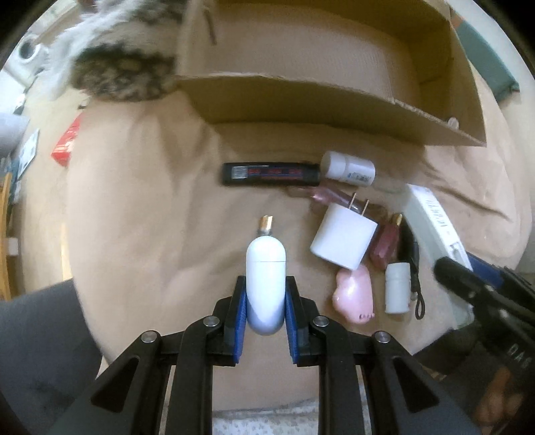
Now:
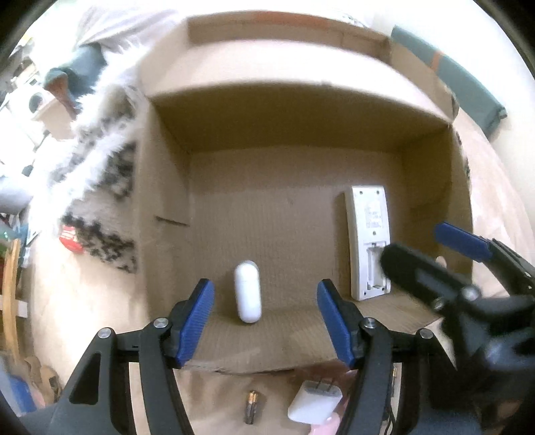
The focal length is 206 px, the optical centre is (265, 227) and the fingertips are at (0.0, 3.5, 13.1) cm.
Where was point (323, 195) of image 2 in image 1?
[339, 49]
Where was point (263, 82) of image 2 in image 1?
out of view
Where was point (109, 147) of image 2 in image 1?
out of view
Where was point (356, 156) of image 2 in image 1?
[367, 31]
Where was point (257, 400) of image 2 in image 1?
[272, 227]
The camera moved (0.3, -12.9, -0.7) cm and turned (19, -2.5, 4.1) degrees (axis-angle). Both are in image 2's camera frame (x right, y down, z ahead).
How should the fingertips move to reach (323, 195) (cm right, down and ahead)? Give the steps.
Match in image 1: (339, 49)
Lens distortion: too large to triangulate
Depth ≈ 20.9 cm
Right of the camera = (x − centre x) × depth / focal length = (323 − 265) × 20.9 / 206 = 5.9 cm
Down from the camera = (y − centre y) × depth / focal length = (195 − 227) × 20.9 / 206 = -3.2 cm
From the fingertips = (right, down, depth) − fingertips = (5.9, -3.2, 20.9) − (0.0, 3.5, 13.1) = (5.9, -6.7, 7.8) cm
Would closing now pinch that exact spot? no
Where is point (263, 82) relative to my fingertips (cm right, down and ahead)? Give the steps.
Match in image 1: out of view, so can't triangulate
Depth ≈ 11.5 cm
Right of the camera ≈ -0.1 cm
Down from the camera ≈ -9.8 cm
From the fingertips = (right, down, depth) − fingertips = (-0.1, -9.8, 11.5) − (0.0, 3.5, 13.1) = (-0.1, -13.3, -1.6) cm
Would closing now pinch that exact spot? no
